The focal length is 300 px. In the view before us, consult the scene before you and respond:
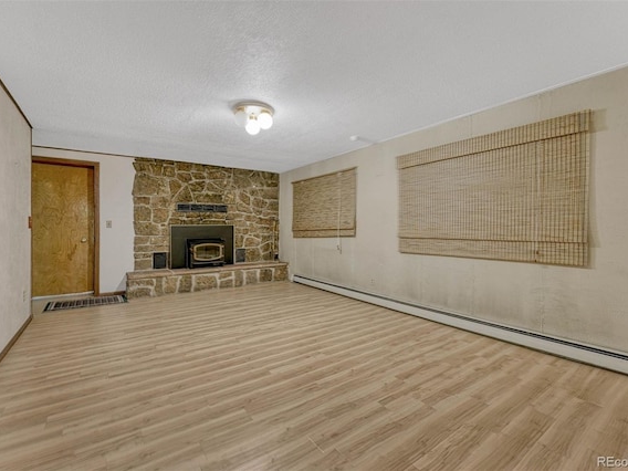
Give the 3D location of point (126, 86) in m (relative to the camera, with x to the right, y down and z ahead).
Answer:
(-1.71, -1.36, 2.75)

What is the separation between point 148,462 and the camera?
1451 mm

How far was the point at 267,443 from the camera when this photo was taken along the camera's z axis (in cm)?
160

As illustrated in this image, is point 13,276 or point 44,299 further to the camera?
point 44,299

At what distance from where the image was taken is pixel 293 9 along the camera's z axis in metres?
1.77

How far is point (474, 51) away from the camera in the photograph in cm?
219

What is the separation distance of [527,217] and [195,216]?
542 centimetres

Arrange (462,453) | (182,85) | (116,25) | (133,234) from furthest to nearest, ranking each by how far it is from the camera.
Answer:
(133,234), (182,85), (116,25), (462,453)

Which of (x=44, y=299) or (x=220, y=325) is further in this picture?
(x=44, y=299)

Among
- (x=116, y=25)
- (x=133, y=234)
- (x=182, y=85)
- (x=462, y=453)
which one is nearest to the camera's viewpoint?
(x=462, y=453)

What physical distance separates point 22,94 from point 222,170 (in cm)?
353

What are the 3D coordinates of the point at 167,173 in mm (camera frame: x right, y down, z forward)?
(-2777, -1186, 5694)

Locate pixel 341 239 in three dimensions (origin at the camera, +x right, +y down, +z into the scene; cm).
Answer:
(49, 7, 539)

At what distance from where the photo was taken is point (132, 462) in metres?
1.45

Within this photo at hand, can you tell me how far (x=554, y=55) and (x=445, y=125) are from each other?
4.83ft

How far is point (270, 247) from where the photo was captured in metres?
7.02

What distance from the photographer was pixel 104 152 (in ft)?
16.5

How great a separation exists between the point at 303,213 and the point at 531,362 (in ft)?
14.9

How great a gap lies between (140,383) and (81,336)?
60.1 inches

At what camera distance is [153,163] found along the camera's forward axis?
5551mm

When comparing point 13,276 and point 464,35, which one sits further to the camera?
point 13,276

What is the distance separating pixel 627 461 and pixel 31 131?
6.29 meters

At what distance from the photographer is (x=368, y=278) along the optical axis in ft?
15.8
